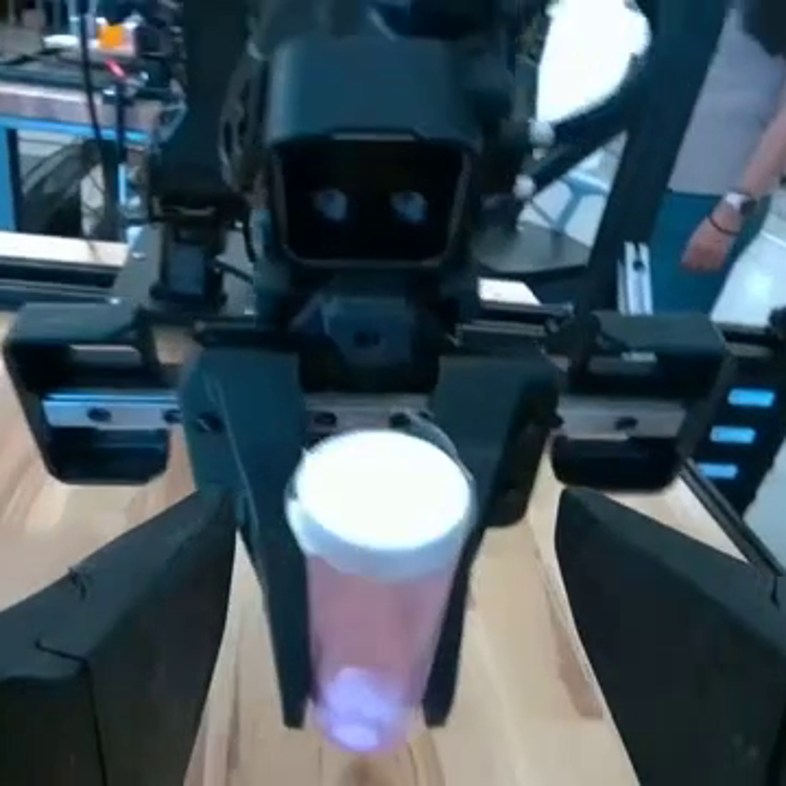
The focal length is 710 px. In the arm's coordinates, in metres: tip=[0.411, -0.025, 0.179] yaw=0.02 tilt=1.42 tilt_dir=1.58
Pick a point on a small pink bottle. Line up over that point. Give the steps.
Small pink bottle: pixel (380, 487)
Where the gripper would land: (410, 524)
Gap right in the image ~ -0.005 m
Gap up in the image ~ 0.006 m
Image right, in the arm's axes = (cos(yaw), sin(yaw)) = (cos(0.02), sin(0.02)) = (1.000, 0.020)
Image up, in the arm's axes = (-sin(yaw), cos(yaw)) = (-0.020, 1.000)
Move = gap right * image right + gap up * image up = -0.005 * (1.000, 0.020) + 0.006 * (-0.020, 1.000) = (-0.005, 0.006) m
Target = tip + move = (0.411, -0.025) + (-0.005, 0.006) = (0.406, -0.019) m
Distance to move = sqrt((-0.005)**2 + 0.006**2) = 0.008 m
Already lined up (within 0.02 m)? 0.008 < 0.02, so yes
